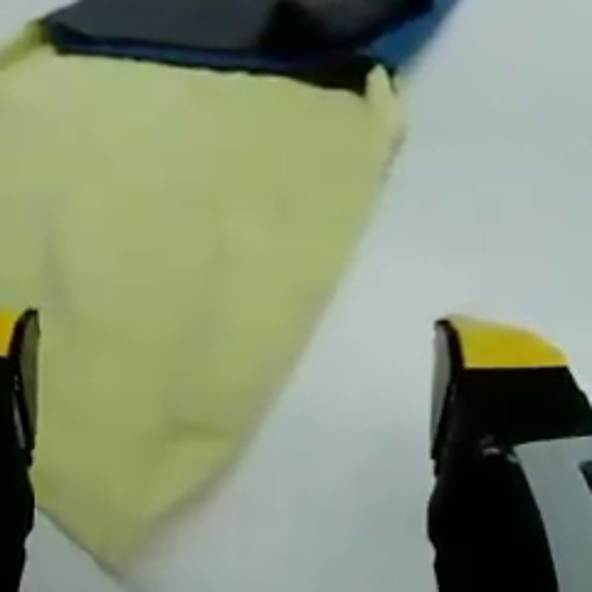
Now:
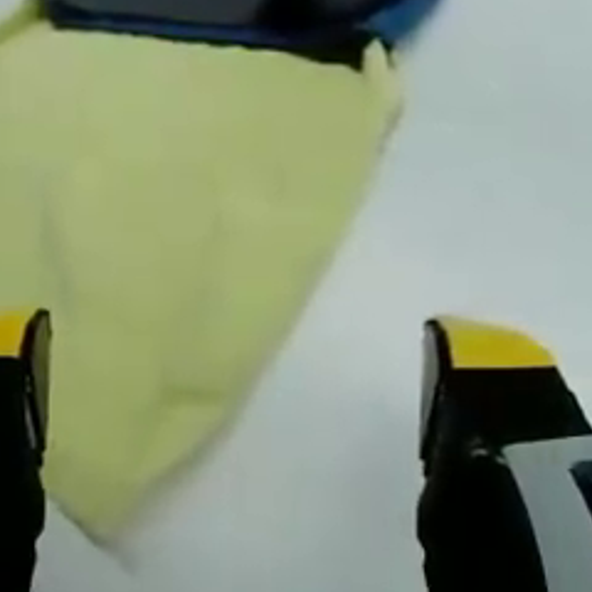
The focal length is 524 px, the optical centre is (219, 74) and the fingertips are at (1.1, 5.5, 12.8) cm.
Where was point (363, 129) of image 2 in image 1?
[366, 156]
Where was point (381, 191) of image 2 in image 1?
[384, 217]
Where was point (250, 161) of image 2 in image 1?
[253, 191]
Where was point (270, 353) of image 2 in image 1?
[274, 388]
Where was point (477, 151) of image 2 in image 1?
[480, 177]
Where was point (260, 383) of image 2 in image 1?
[265, 419]
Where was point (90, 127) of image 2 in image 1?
[93, 156]
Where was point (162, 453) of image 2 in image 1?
[168, 488]
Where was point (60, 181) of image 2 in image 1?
[63, 206]
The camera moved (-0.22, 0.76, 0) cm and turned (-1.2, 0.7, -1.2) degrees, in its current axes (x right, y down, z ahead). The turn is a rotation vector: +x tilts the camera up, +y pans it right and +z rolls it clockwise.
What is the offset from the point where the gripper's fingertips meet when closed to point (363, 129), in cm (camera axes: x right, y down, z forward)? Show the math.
In image 1: (366, 156)
Lens distortion: small
With the camera's turn undone = (366, 156) rotated by (1.2, -0.7, 1.2) degrees = (357, 148)
Shift in y = 148 - 129 = 19 px
Pixels from centre = 148 - 74 = 74 px
Depth = (focal length · move down - pixels from centre · move ahead) / shift = (524 · 0.76 - 74 · 0) / 19 = (398.24 - 0) / 19 = 398.24 / 19 = 21.0 cm
Right of the camera ≈ 5.9 cm
Down from the camera ≈ 2.2 cm
From the fingertips = (right, down, depth) - fingertips = (5.9, 2.2, 21.0) - (1.1, 5.5, 12.8) = (4.8, -3.3, 8.2) cm
Is that point where the fingertips would close? no
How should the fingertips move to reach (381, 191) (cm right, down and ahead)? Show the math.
In image 1: (384, 217)
Lens distortion: too large to triangulate
Estimated depth ≈ 18.4 cm
Right of the camera ≈ 6.0 cm
Down from the camera ≈ 4.3 cm
From the fingertips = (right, down, depth) - fingertips = (6.0, 4.3, 18.4) - (1.1, 5.5, 12.8) = (4.9, -1.2, 5.6) cm
Is that point where the fingertips would close? no
